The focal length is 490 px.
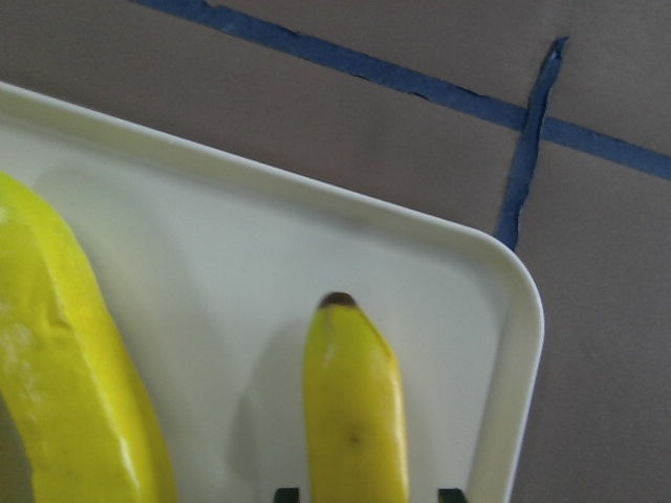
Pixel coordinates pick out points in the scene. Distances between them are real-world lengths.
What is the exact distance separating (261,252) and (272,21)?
8.9cm

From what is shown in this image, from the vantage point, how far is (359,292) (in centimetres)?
17.8

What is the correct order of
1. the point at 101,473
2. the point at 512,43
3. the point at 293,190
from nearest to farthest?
the point at 101,473, the point at 293,190, the point at 512,43

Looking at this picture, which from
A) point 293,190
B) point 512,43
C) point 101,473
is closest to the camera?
point 101,473

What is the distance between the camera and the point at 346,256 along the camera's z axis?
0.18 m

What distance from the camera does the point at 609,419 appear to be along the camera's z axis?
186 millimetres

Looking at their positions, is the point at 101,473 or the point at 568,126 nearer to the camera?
the point at 101,473

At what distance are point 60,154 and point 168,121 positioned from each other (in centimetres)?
3.9

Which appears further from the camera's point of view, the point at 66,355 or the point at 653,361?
the point at 653,361

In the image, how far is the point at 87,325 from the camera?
0.15m

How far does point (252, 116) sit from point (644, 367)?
17.9 cm

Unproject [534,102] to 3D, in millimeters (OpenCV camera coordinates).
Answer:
(79, -61, 194)

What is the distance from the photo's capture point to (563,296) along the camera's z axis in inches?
7.43

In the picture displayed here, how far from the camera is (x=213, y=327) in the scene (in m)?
0.17

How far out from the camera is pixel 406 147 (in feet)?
0.61

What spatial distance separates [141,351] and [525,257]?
0.480 ft

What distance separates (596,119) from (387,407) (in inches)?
5.72

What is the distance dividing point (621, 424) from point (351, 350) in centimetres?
12.1

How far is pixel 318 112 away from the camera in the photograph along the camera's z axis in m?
0.18

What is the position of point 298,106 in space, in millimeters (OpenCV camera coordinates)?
(-14, -56, 185)

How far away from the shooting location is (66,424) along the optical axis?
0.14m

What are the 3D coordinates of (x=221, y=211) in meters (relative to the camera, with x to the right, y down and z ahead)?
(-0.041, -0.016, 0.176)

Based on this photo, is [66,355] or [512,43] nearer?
[66,355]
